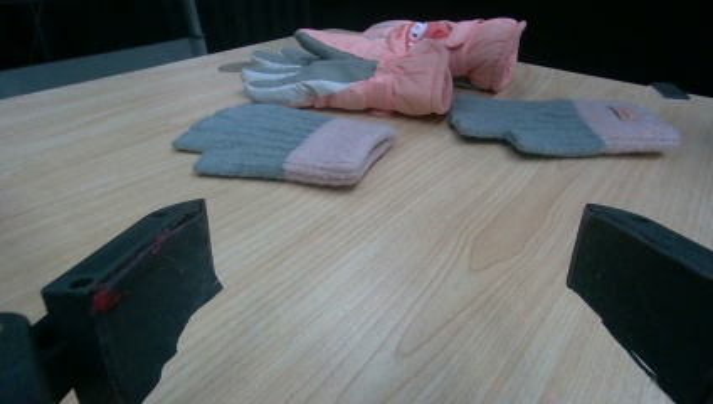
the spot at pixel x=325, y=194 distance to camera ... 23.1 centimeters.
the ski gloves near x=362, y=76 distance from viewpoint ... 31.8 centimeters.
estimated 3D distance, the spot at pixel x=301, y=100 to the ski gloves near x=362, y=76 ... 5.8 centimeters.
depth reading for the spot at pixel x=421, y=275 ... 17.5 centimeters.
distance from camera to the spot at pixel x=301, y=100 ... 32.9 centimeters.
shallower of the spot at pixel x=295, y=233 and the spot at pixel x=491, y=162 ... The spot at pixel x=295, y=233.
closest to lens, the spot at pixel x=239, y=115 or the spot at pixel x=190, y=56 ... The spot at pixel x=239, y=115.
